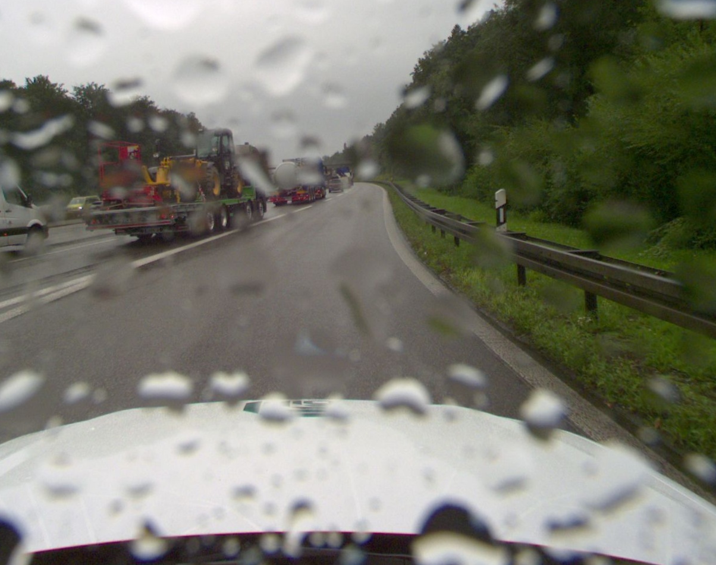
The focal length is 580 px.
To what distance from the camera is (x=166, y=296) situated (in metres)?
7.49

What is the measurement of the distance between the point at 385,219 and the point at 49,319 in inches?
669

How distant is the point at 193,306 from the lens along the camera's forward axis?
7003mm

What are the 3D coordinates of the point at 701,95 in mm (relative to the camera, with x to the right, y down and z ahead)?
(6056, -3333, 10796)

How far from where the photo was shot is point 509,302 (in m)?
6.66

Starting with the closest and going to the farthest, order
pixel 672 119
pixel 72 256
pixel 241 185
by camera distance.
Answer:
pixel 672 119 < pixel 72 256 < pixel 241 185

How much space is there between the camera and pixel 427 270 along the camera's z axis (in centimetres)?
1002

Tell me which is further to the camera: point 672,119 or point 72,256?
point 72,256

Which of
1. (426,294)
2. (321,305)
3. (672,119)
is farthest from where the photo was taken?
(672,119)

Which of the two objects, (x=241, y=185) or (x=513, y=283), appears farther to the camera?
(x=241, y=185)

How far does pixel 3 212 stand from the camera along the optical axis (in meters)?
14.4

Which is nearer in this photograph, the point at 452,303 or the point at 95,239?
the point at 452,303

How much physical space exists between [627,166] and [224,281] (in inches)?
389

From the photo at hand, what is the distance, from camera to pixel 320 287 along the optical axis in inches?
328

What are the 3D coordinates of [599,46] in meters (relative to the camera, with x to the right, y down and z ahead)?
(11.66, -11.43, 28.51)

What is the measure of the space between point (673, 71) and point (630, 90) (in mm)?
862

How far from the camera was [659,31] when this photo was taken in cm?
1878

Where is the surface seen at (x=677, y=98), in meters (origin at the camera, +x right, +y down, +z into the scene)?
(5.87, -3.43, 11.20)

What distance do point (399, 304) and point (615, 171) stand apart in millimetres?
9461

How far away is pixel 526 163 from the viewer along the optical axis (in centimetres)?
2271

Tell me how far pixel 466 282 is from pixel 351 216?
1583 centimetres

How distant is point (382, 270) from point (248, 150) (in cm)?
1438

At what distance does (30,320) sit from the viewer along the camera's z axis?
6.23 meters
